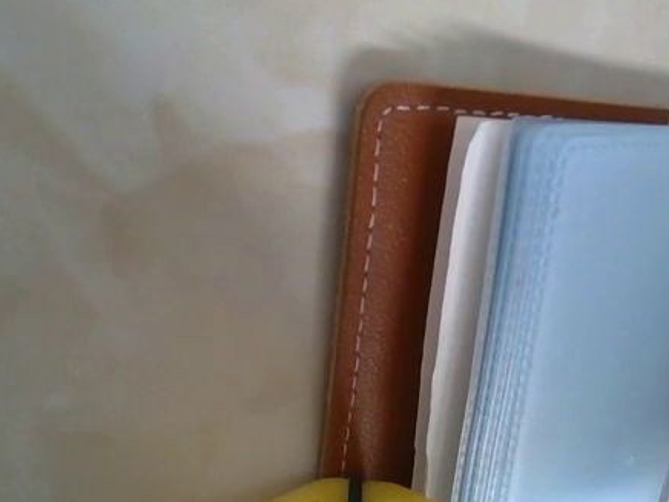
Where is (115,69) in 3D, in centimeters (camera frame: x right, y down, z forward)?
(-2.2, -1.8, 6.3)

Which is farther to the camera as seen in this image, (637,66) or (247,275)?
(637,66)

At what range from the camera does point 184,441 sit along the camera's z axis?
0.255 feet

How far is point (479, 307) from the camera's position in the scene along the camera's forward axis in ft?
0.262

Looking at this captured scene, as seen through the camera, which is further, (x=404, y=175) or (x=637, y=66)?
(x=637, y=66)

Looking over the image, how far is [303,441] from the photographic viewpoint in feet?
0.287

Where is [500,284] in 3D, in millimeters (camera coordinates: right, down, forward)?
(22, 4, 78)

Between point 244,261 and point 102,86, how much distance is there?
0.025 meters

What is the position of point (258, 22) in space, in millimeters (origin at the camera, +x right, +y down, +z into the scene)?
(-8, -25, 69)

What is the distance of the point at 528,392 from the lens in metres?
0.082

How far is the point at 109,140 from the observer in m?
0.064

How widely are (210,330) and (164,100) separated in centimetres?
2.8

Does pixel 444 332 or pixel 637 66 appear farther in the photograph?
pixel 637 66

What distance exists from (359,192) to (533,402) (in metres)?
0.039

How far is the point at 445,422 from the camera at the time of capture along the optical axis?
85 millimetres

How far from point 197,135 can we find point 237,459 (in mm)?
44

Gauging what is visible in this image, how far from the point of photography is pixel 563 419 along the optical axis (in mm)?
89

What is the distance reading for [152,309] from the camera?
7.1 cm

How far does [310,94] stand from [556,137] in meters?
0.030

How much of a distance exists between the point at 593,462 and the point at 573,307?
0.033 m

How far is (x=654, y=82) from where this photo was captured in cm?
10.5
